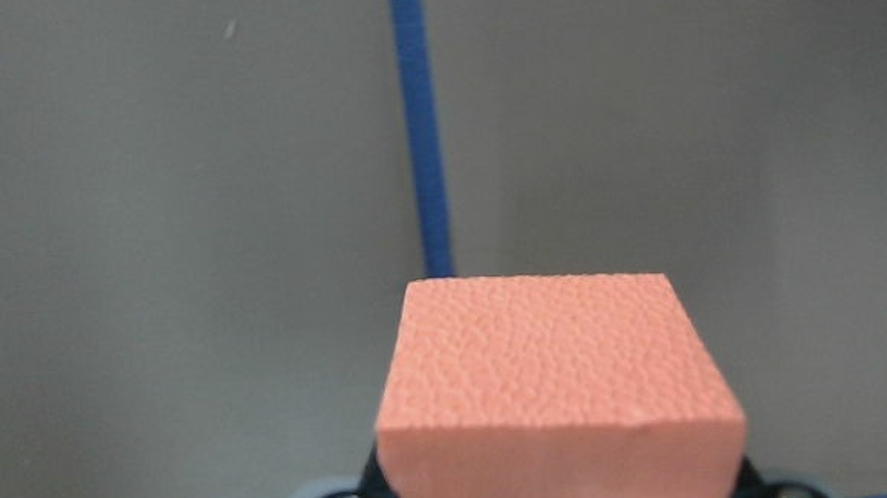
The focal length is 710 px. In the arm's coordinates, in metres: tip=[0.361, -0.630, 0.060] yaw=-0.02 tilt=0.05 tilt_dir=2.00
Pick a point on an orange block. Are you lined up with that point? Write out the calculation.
Orange block: pixel (558, 408)
Going straight down, the gripper lands at: (545, 433)
Offset right in the picture ~ 0.001 m
Offset up in the picture ~ 0.020 m
Picture right, in the arm's axes = (cos(yaw), sin(yaw)) = (cos(-0.02), sin(-0.02)) = (1.000, -0.020)
Picture up, in the arm's axes = (-sin(yaw), cos(yaw)) = (0.020, 1.000)
Move = offset right * picture right + offset up * picture up = 0.001 * (1.000, -0.020) + 0.020 * (0.020, 1.000) = (0.001, 0.020) m
New position = tip + move = (0.361, -0.630) + (0.001, 0.020) = (0.362, -0.610) m
Distance to move = sqrt(0.001**2 + 0.020**2) = 0.02002 m
Lined up (within 0.02 m)? 0.02002 >= 0.02, so no
